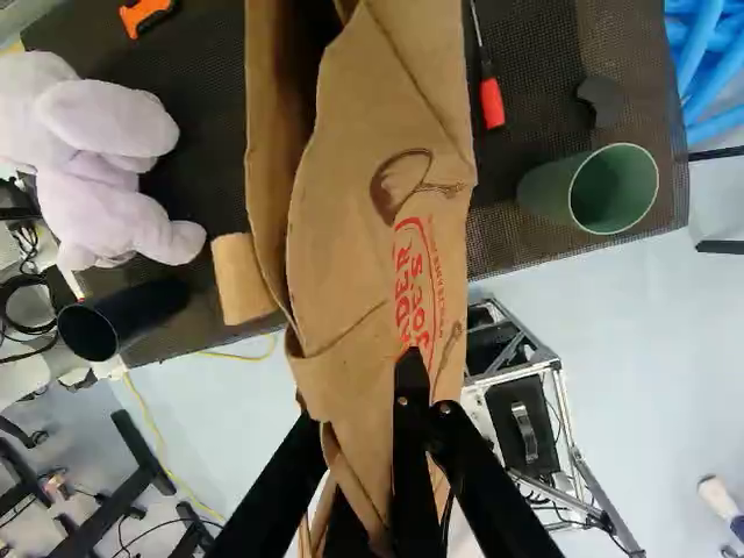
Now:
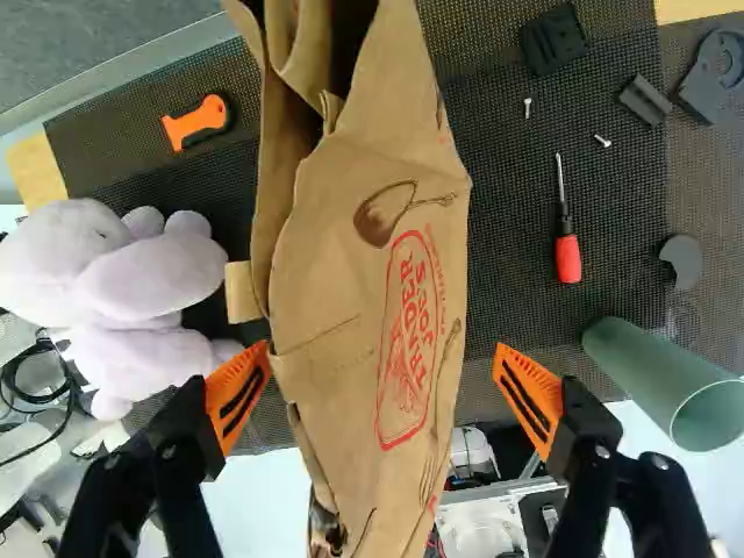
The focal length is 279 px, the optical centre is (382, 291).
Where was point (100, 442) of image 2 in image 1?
[88, 371]
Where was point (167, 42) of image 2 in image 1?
out of view
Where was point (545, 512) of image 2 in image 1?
[515, 409]
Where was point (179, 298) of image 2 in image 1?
[128, 140]
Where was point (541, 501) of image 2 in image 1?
[510, 396]
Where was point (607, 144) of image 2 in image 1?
out of view
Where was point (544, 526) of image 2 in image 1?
[516, 425]
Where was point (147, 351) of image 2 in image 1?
[104, 200]
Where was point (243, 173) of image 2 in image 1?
[190, 53]
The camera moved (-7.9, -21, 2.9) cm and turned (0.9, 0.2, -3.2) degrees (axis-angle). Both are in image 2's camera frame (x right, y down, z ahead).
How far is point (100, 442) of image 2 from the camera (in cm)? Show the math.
Match in image 1: (88, 371)
Lens distortion: too large to triangulate
Depth by eye ~ 71.6 cm
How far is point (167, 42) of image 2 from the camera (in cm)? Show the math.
Match in image 1: out of view, so can't triangulate
Depth by eye ~ 33.9 cm
